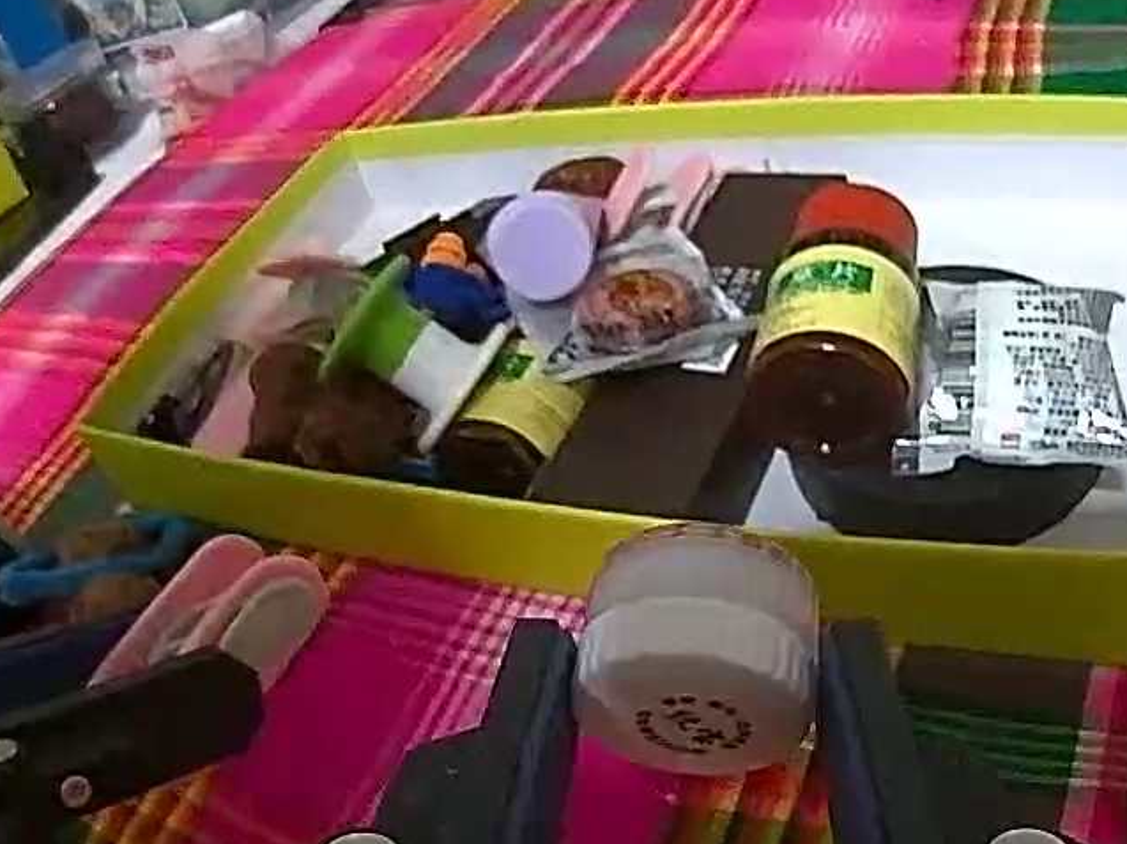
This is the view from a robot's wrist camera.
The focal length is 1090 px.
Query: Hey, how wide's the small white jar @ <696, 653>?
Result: Approximately 1.0 inches
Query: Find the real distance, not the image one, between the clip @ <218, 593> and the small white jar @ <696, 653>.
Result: Approximately 4.2 inches
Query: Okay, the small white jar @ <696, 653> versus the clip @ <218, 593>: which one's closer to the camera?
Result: The small white jar
